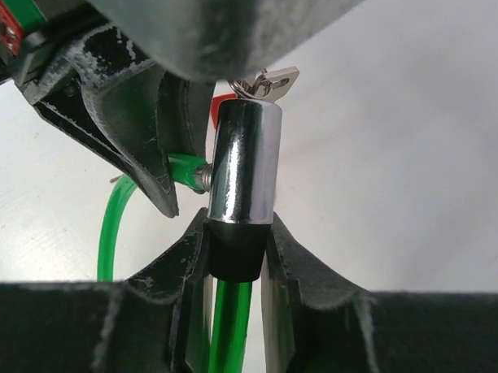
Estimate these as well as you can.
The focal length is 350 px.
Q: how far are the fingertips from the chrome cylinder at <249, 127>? I'd put it at 48 millimetres.
